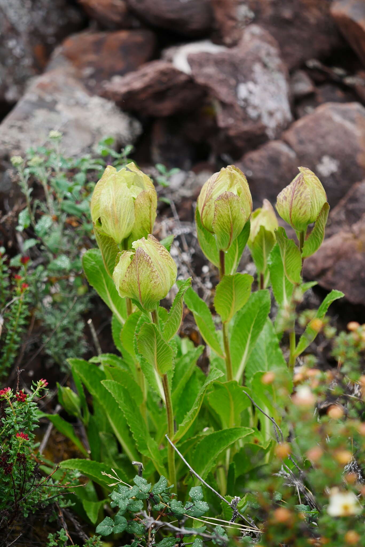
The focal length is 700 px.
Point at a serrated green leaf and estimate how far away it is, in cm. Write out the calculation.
Pixel: (105, 402)
Endpoints: (79, 359), (137, 459)
Apparent size = sqrt((137 - 79)^2 + (459 - 359)^2) = 116 px
Actual size: about 13.4 cm
Depth = focal length * actual size / apparent size = 700 * 13.4 / 116 = 80.9 cm
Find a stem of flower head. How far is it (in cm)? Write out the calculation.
Pixel: (169, 414)
Endpoints: (157, 304), (175, 483)
Apparent size = sqrt((175 - 157)^2 + (483 - 304)^2) = 180 px
Actual size: about 18.6 cm
Depth = focal length * actual size / apparent size = 700 * 18.6 / 180 = 72.3 cm
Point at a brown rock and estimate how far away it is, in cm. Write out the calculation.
Pixel: (246, 88)
Endpoints: (243, 31), (261, 141)
Apparent size = sqrt((261 - 243)^2 + (141 - 31)^2) = 111 px
Actual size: about 20.0 cm
Depth = focal length * actual size / apparent size = 700 * 20.0 / 111 = 126.1 cm
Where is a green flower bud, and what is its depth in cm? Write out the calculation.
Pixel: (225, 204)
Endpoints: (222, 249), (229, 165)
Apparent size = sqrt((229 - 222)^2 + (249 - 165)^2) = 84 px
Actual size: about 8.5 cm
Depth = focal length * actual size / apparent size = 700 * 8.5 / 84 = 70.8 cm
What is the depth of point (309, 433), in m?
0.57
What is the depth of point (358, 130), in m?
1.22
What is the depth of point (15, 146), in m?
1.20
